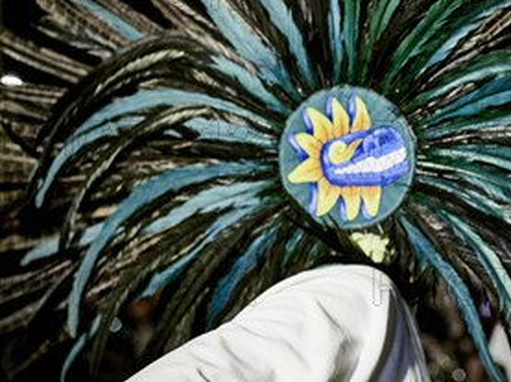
What's the z-distance of the circular medallion from the camera? Answer in cm.
Answer: 125 cm
Depth estimate for pixel column 404, row 78, please. Answer in cm.
Answer: 124 cm
Does pixel column 224, row 283 fall at a range of less than 190 cm from the camera? Answer yes or no.
Answer: yes
